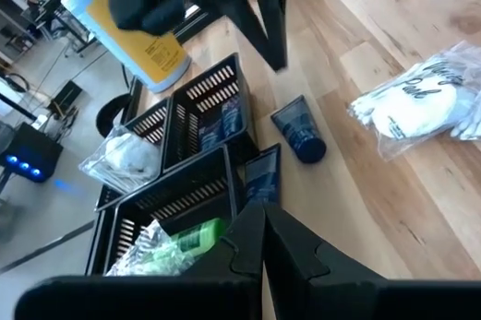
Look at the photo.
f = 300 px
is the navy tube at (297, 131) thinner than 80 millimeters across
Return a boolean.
true
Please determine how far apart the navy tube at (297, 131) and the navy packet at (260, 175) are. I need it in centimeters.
~5.7 centimeters
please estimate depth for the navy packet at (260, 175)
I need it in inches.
The depth is 11.9 inches.
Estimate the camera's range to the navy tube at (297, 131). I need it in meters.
Estimated at 0.294 meters.
